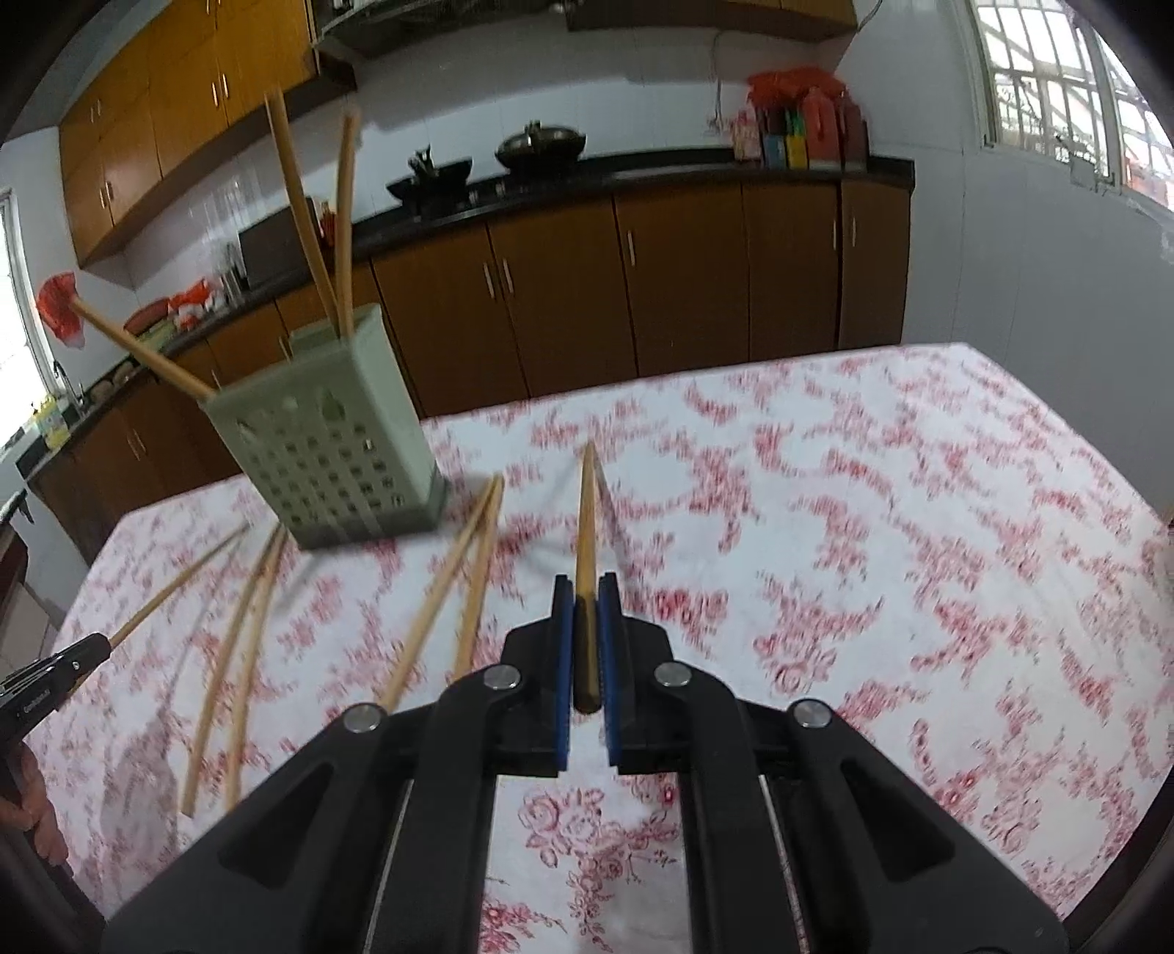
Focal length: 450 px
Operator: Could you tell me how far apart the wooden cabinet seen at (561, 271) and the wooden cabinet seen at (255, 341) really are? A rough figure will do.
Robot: 1076 millimetres
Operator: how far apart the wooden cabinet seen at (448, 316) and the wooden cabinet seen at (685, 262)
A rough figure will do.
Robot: 751 millimetres
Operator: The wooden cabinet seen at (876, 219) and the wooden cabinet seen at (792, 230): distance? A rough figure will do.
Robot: 373 millimetres
